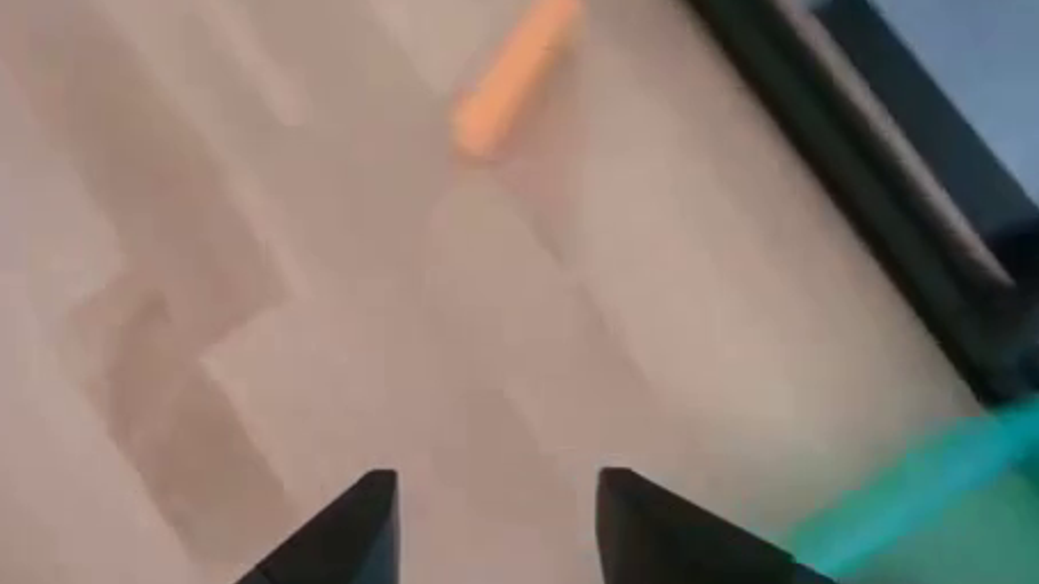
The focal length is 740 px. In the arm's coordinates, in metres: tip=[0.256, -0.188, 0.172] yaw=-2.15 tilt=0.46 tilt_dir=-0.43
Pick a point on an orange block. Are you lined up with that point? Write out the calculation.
Orange block: at (516, 72)
Where the gripper would land: (486, 479)
Error right in the image: about 0.011 m
Error up in the image: about 0.147 m
Image right, in the arm's axes = (cos(yaw), sin(yaw)) = (cos(-2.15), sin(-2.15)) = (-0.547, -0.837)
Image up, in the arm's axes = (-sin(yaw), cos(yaw)) = (0.837, -0.547)
Move = error right * image right + error up * image up = 0.011 * (-0.547, -0.837) + 0.147 * (0.837, -0.547) = (0.117, -0.090) m
Goal = tip + move = (0.256, -0.188) + (0.117, -0.090) = (0.373, -0.278) m
Length of the move = sqrt(0.117^2 + (-0.090)^2) = 0.148 m
Lined up (within 0.02 m)? 0.148 >= 0.02, so no
